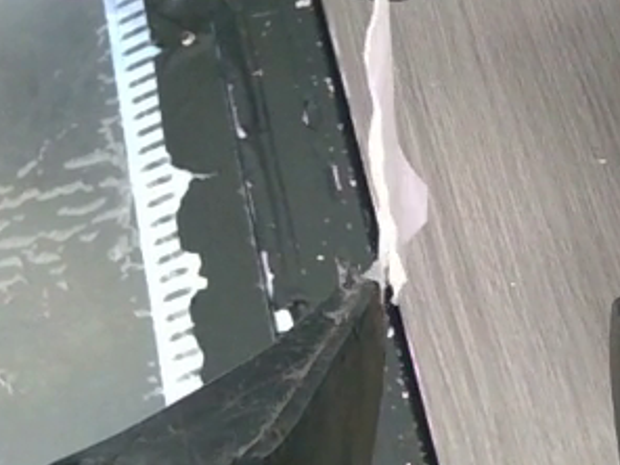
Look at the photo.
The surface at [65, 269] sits 542 mm from the camera.
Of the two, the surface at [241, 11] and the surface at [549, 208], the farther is the surface at [241, 11].
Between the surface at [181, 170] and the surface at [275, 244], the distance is 75 mm.
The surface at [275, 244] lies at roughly 486 mm from the camera.
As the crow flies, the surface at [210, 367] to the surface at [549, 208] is 191 mm.
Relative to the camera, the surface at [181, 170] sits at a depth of 523 mm.
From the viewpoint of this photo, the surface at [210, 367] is 484 mm away.
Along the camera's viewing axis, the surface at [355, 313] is 131 mm out.
